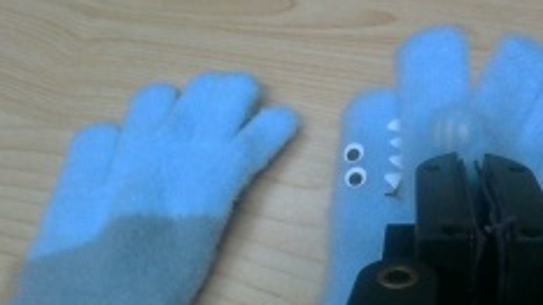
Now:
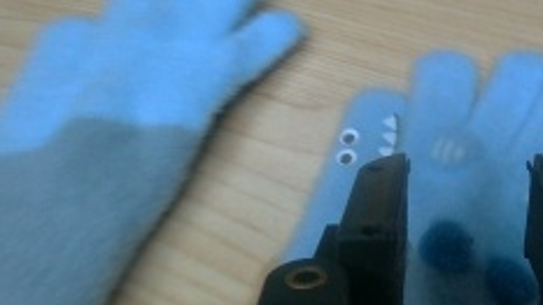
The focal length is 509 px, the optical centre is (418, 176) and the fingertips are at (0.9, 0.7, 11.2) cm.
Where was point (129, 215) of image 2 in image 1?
[174, 294]
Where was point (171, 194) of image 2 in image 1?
[204, 273]
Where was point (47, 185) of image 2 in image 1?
[103, 275]
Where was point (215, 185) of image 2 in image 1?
[238, 260]
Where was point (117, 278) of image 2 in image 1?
out of view
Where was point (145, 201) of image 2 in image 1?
[185, 281]
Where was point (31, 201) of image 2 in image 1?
[91, 290]
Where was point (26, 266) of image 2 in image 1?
out of view
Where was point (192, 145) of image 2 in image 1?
[218, 230]
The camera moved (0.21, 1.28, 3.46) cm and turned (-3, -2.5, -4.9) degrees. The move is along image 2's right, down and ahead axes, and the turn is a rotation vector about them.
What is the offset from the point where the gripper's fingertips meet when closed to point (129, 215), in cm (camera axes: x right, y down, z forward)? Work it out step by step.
Match in image 1: (174, 294)
Lens distortion: small
With the camera's turn undone = (174, 294) rotated by (3, 2.5, 4.9) degrees = (195, 245)
Disparity in x = 195 − 129 = 66 px
Pixels from centre = 195 − 418 = -223 px
Depth = (focal length × move right − pixels from centre × move ahead) / disparity = (509 × 0.21 − (-223) × 3.46) / 66 = (106.89 − (-771.58)) / 66 = 878.47 / 66 = 13.3 cm
Right of the camera = (x − centre x) × depth / focal length = (129 − 418) × 13.3 / 509 = -7.6 cm
Down from the camera = (y − centre y) × depth / focal length = (215 − 176) × 13.3 / 509 = 1.0 cm
From the fingertips = (right, down, depth) − fingertips = (-7.6, 1.0, 13.3) − (0.9, 0.7, 11.2) = (-8.5, 0.3, 2.1) cm
Between the fingers? no
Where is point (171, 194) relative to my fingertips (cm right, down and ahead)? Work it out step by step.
Match in image 1: (204, 273)
Lens distortion: small
With the camera's turn undone = (204, 273) rotated by (3, 2.5, 4.9) degrees = (225, 227)
Disparity in x = 225 − 171 = 54 px
Pixels from centre = 225 − 418 = -193 px
Depth = (focal length × move right − pixels from centre × move ahead) / disparity = (509 × 0.21 − (-193) × 3.46) / 54 = (106.89 − (-667.78)) / 54 = 774.67 / 54 = 14.3 cm
Right of the camera = (x − centre x) × depth / focal length = (171 − 418) × 14.3 / 509 = -6.9 cm
Down from the camera = (y − centre y) × depth / focal length = (194 − 176) × 14.3 / 509 = 0.5 cm
From the fingertips = (right, down, depth) − fingertips = (-6.9, 0.5, 14.3) − (0.9, 0.7, 11.2) = (-7.8, -0.2, 3.1) cm
Between the fingers? no
